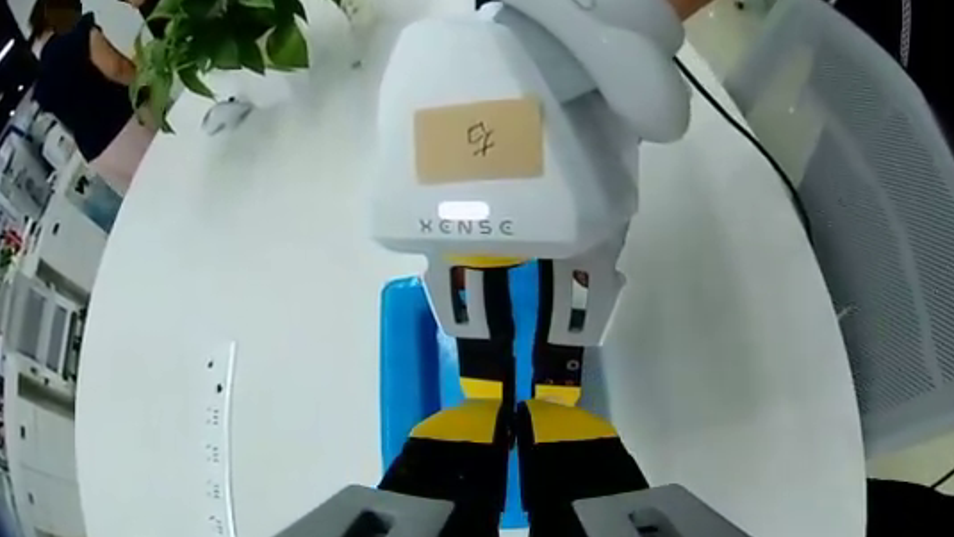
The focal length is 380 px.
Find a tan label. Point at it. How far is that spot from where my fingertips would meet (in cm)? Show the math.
Where the fingertips would meet: pixel (521, 406), depth ≈ 11.6 cm
Tan label: pixel (489, 140), depth ≈ 6.9 cm
Ahead = object depth − fingertip depth = 6.9 − 11.6 = -4.7 cm
Right of the fingertips ≈ -0.8 cm
Down from the fingertips ≈ -7.5 cm
Distance = √(ahead² + right² + down²) = √((-4.7)² + (-0.8)² + (-7.5)²) = 8.9 cm
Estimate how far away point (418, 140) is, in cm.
7.2
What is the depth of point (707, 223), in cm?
29.4
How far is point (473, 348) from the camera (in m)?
0.164
